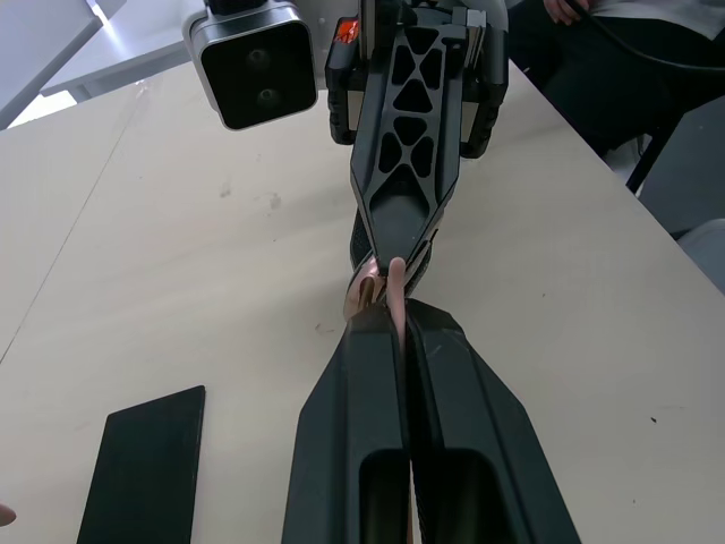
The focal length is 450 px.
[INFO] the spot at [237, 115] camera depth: 17.3 cm
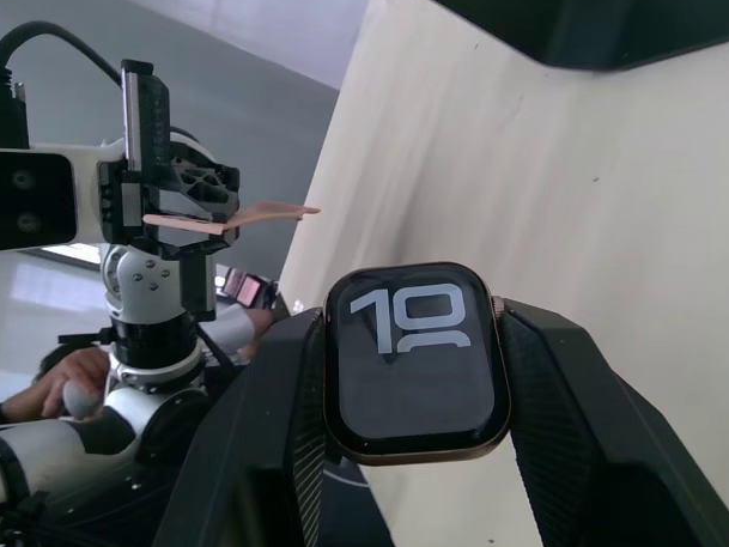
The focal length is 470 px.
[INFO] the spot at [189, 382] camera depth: 37.2 cm
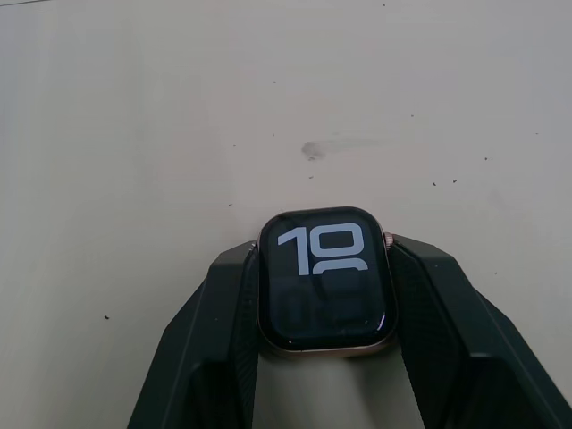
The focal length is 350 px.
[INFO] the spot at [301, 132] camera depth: 13.6 cm
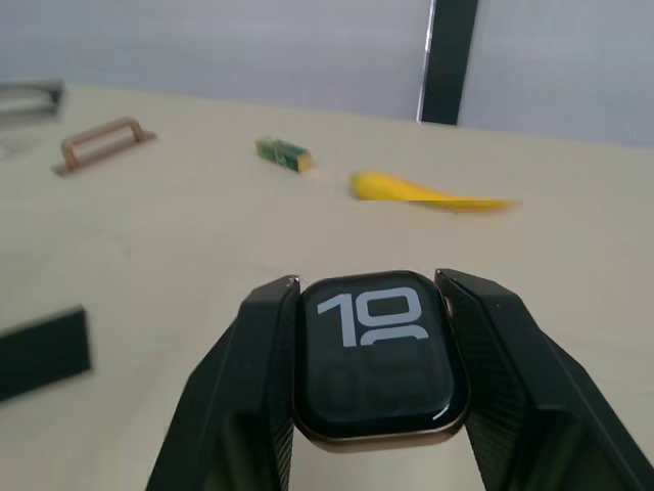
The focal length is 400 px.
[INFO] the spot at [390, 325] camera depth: 8.4 cm
